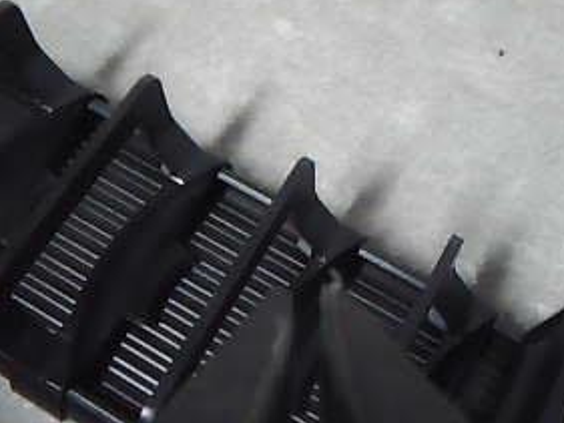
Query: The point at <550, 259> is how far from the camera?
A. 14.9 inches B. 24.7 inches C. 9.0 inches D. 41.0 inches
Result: A. 14.9 inches
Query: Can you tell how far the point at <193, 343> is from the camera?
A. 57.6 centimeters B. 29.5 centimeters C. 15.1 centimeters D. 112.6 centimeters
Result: B. 29.5 centimeters
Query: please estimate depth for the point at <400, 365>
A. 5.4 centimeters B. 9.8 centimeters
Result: B. 9.8 centimeters
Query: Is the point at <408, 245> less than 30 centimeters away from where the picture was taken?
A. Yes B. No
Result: B. No
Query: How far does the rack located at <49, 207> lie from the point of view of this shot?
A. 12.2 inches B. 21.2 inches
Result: A. 12.2 inches
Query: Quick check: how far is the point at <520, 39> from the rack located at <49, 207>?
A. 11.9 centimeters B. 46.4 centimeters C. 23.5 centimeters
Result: C. 23.5 centimeters
